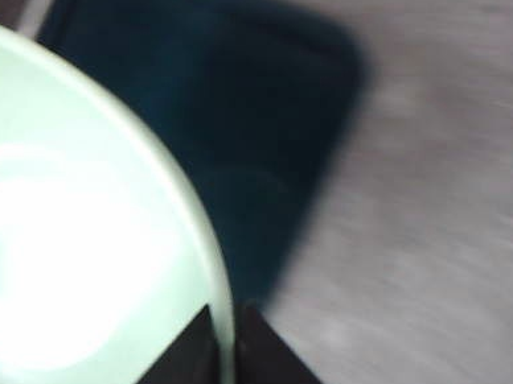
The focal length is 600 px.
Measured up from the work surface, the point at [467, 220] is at 0 mm.
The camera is 283 mm above the work surface.
